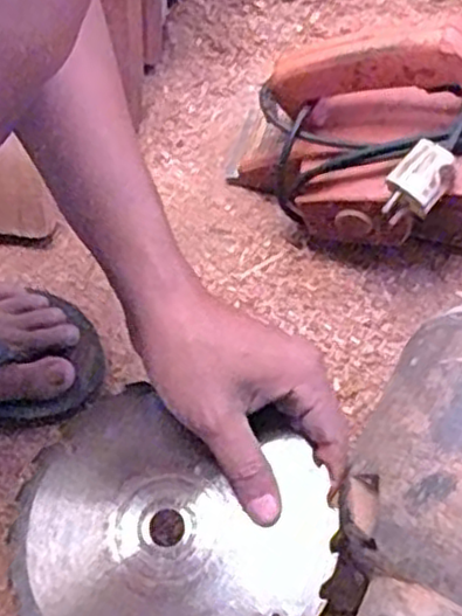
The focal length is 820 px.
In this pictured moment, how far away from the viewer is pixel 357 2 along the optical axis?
0.856 meters

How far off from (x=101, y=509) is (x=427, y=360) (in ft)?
0.634

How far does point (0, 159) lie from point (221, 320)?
0.330 metres

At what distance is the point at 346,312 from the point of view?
25.32 inches

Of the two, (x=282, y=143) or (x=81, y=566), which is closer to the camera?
(x=81, y=566)

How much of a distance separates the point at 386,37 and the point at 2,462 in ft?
1.361

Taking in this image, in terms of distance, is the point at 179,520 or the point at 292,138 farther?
the point at 292,138

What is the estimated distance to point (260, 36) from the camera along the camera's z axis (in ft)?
2.643

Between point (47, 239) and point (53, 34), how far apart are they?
420 mm

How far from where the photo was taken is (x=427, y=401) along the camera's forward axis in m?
0.412

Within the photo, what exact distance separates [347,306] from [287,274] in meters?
0.055

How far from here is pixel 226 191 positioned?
711mm

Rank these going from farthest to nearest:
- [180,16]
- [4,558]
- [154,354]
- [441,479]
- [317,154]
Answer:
[180,16] > [317,154] > [4,558] > [154,354] > [441,479]

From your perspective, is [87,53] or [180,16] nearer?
[87,53]

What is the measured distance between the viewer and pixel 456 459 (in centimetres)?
38.1

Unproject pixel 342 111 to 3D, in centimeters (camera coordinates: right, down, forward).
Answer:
(8.8, -15.6, 65.5)

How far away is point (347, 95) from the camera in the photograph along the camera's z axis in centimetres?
64.6

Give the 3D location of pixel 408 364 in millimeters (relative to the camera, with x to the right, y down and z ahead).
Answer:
(96, 30, 447)

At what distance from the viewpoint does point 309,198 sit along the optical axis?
2.083ft

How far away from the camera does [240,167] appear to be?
0.697m

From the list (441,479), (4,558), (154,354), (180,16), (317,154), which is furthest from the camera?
(180,16)

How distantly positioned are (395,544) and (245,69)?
53.4 centimetres

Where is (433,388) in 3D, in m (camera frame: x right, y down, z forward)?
(0.102, 0.041, 0.416)
